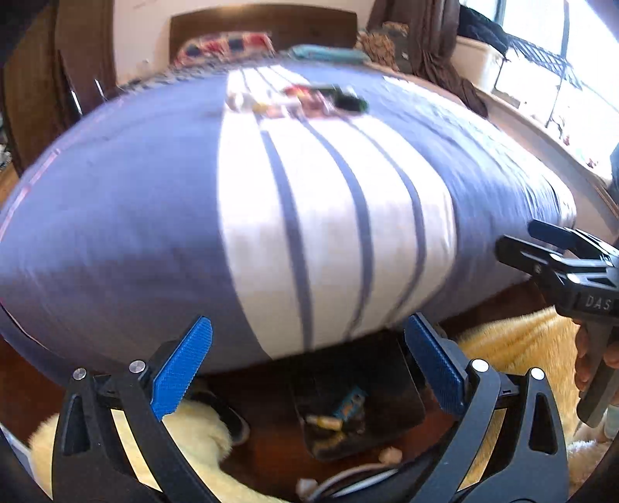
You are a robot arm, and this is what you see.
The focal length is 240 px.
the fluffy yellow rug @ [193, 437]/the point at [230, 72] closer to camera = the fluffy yellow rug @ [193, 437]
